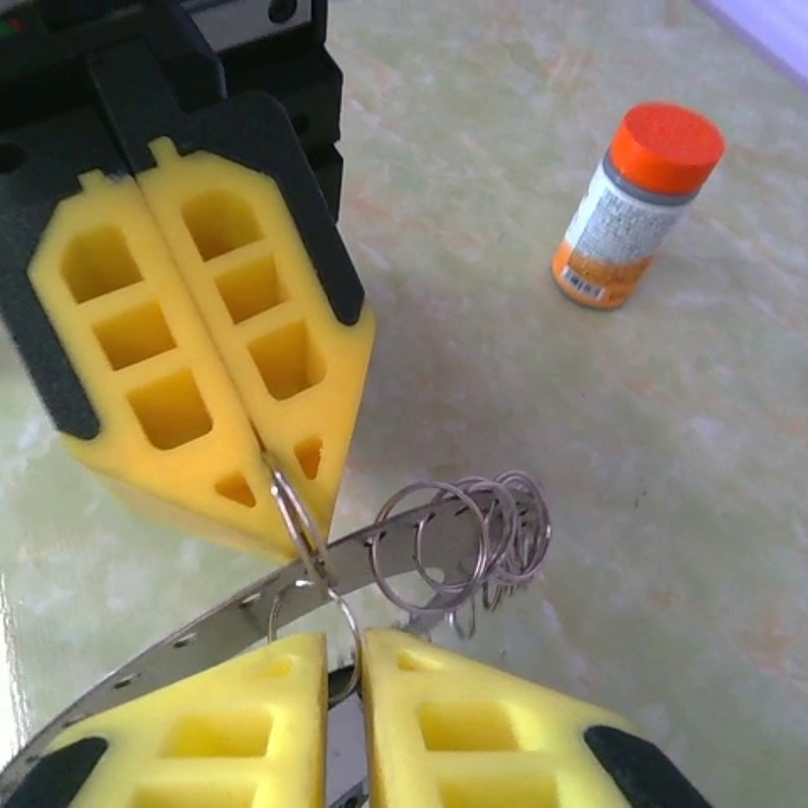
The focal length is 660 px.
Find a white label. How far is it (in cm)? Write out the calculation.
Pixel: (615, 228)
Endpoints: (580, 205), (661, 242)
Span in pixels = √((661 − 580)² + (242 − 205)²) = 89 px
Physical span ≈ 4.8 cm
Distance from the camera = focal length × physical span ÷ span in pixels = 660 × 4.8 ÷ 89 = 35.6 cm
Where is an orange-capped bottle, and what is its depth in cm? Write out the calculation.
Pixel: (667, 147)
Endpoints: (592, 178), (670, 228)
Span in pixels = √((670 − 592)² + (228 − 178)²) = 93 px
Physical span ≈ 4.9 cm
Distance from the camera = focal length × physical span ÷ span in pixels = 660 × 4.9 ÷ 93 = 34.8 cm
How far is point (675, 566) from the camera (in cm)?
32.1
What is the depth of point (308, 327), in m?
0.102
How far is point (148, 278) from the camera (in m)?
0.097
